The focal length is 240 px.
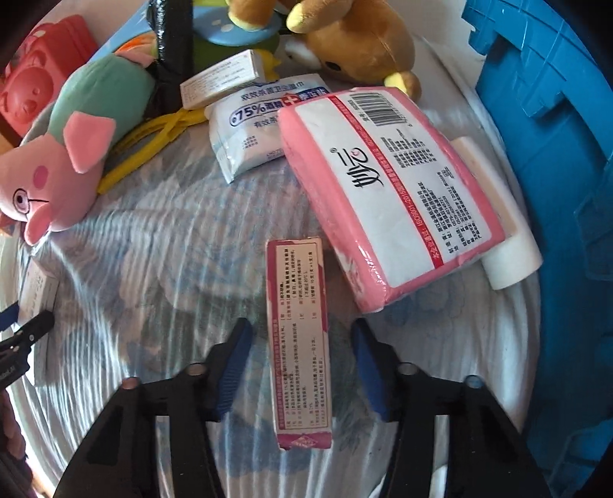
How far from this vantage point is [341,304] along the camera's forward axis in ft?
0.422

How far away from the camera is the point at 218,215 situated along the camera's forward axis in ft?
0.455

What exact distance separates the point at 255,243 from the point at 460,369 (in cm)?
15.3

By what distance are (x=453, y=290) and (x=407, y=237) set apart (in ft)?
0.242

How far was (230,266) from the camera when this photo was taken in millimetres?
132

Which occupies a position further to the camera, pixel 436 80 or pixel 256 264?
pixel 436 80

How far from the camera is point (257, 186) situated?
0.476 ft

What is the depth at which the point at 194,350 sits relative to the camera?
4.68 inches

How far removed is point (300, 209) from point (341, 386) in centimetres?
10.6

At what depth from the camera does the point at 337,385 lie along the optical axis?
0.116m

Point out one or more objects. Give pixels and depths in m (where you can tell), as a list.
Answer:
- slim pink carton (299, 337)
- bedsheet (161, 268): 0.130 m

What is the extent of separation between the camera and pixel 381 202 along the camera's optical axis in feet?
0.308

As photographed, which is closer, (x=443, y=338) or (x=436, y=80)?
(x=443, y=338)

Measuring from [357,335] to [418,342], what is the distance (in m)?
0.049

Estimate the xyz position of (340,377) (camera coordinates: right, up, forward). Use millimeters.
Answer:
(20, -63, 117)

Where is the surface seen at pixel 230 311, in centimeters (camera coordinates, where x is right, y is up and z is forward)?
(-4.0, -2.7, 12.6)

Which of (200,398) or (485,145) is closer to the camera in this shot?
(200,398)

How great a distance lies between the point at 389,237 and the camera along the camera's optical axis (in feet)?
0.296
